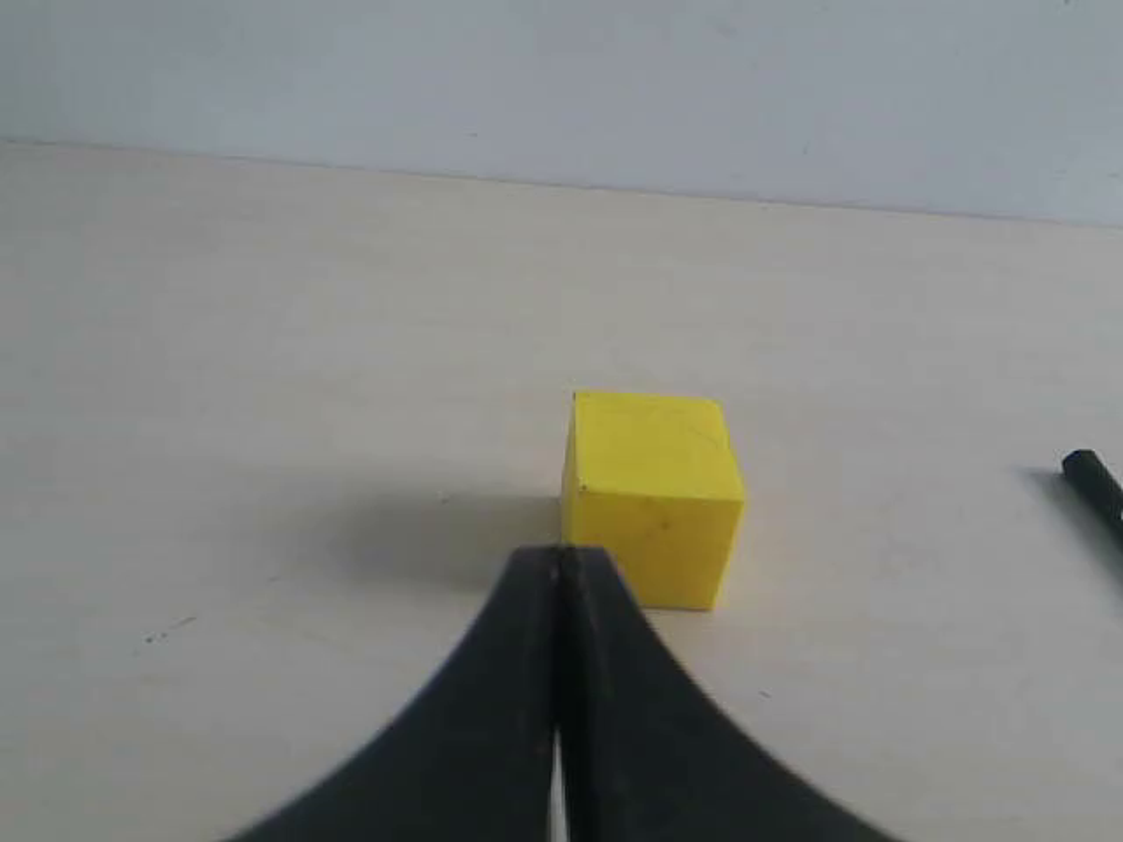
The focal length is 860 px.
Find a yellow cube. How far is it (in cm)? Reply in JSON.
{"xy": [653, 490], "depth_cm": 30.8}
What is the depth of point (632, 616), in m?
0.096
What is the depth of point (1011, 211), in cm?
68.0
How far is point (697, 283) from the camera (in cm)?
55.8
